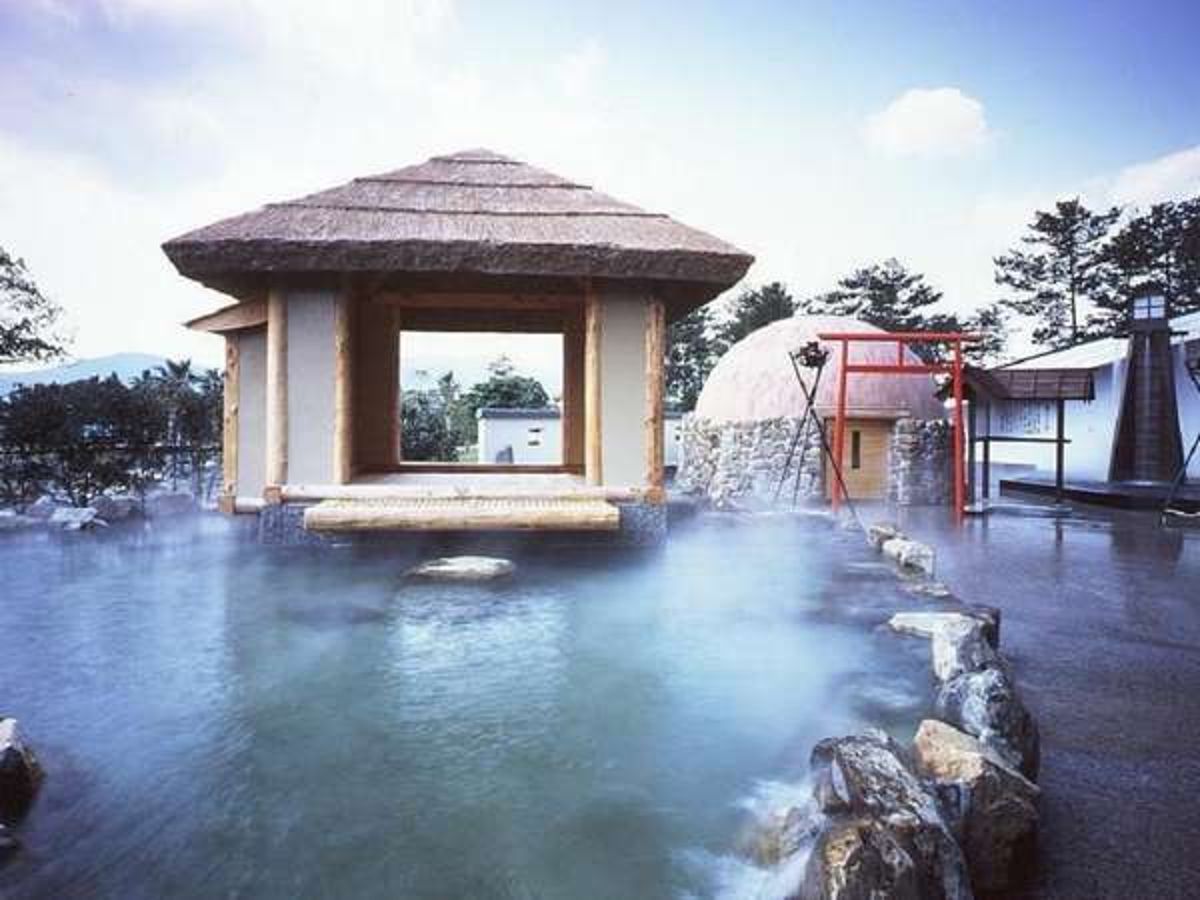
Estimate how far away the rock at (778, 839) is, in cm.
245.0
